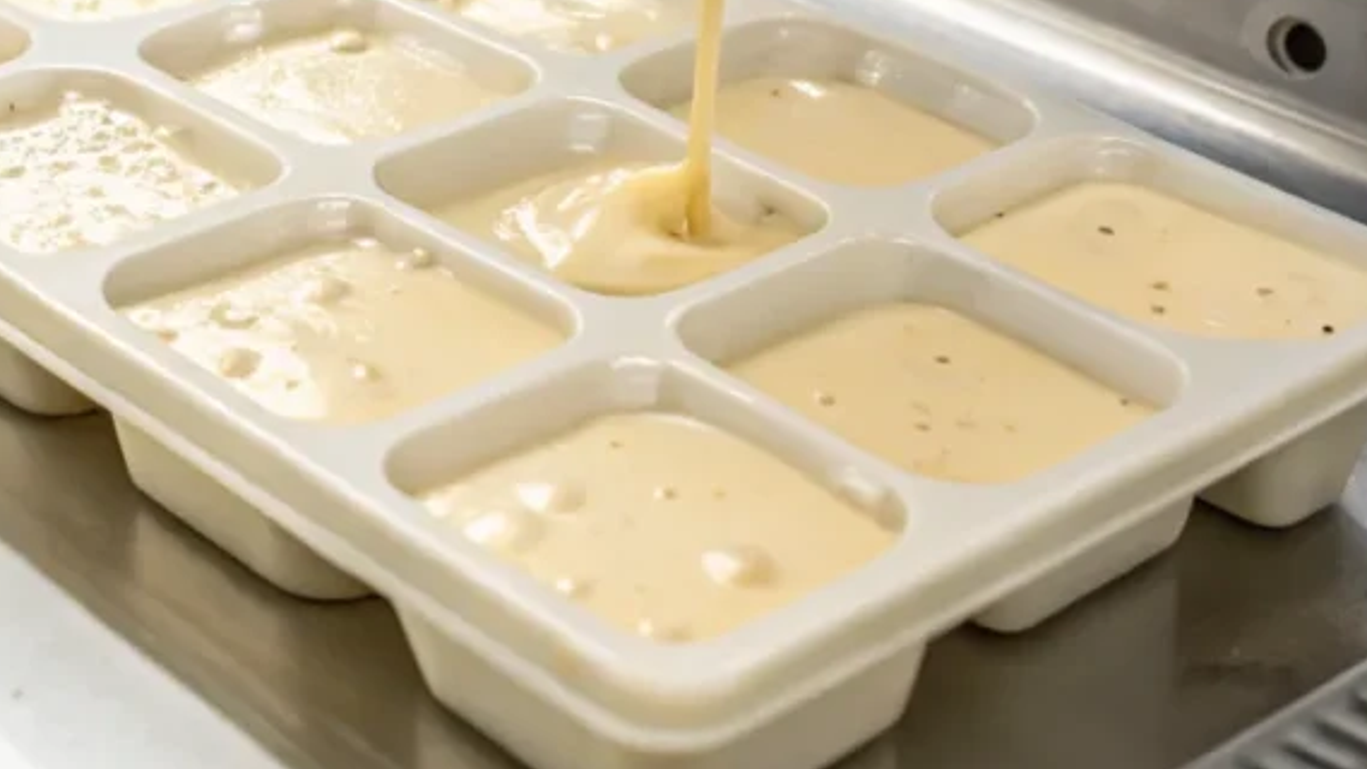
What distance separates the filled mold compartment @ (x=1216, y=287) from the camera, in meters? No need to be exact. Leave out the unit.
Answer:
0.93
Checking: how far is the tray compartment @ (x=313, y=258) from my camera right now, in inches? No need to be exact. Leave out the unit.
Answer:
37
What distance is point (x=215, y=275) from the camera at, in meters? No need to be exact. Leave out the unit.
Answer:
0.93
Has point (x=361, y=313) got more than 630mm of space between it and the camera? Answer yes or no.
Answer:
Yes.
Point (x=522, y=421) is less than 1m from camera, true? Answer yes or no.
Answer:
Yes.
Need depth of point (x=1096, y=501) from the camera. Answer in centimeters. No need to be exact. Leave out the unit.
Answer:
83
